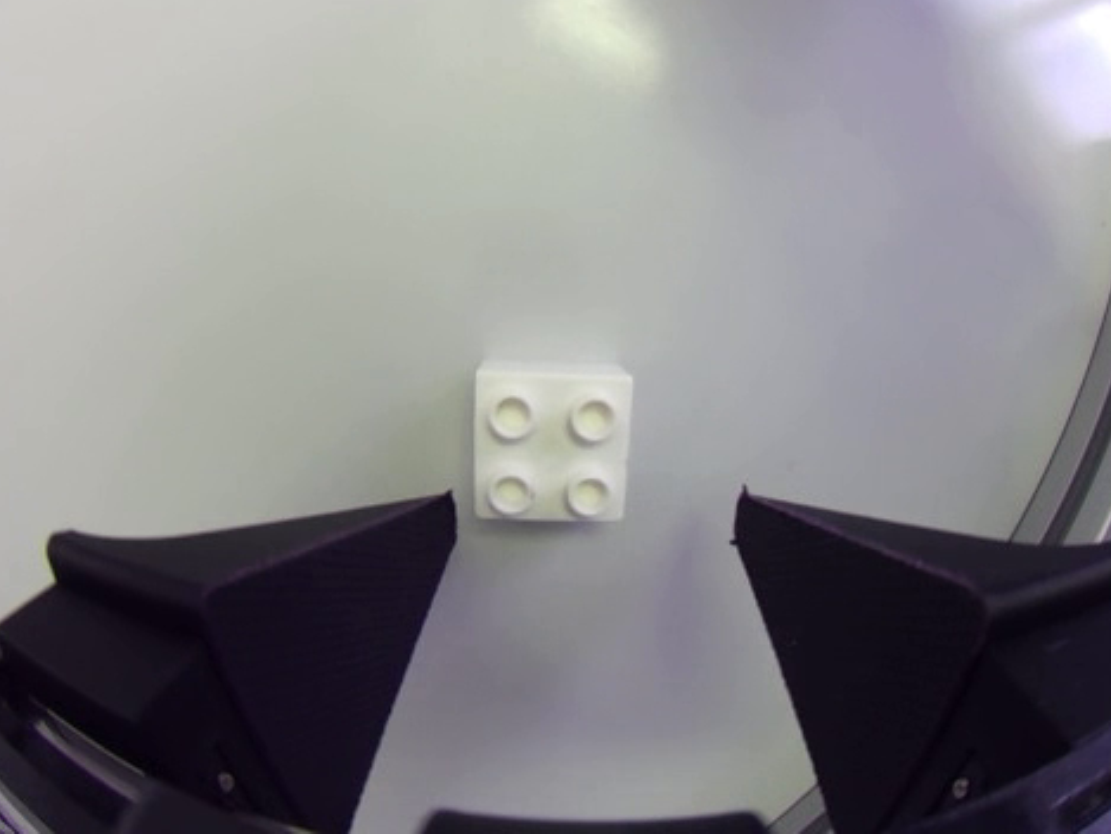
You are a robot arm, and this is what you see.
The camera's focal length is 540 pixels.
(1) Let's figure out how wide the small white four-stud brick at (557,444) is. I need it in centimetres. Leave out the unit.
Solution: 3.5
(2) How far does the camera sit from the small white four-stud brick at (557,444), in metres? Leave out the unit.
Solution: 0.123
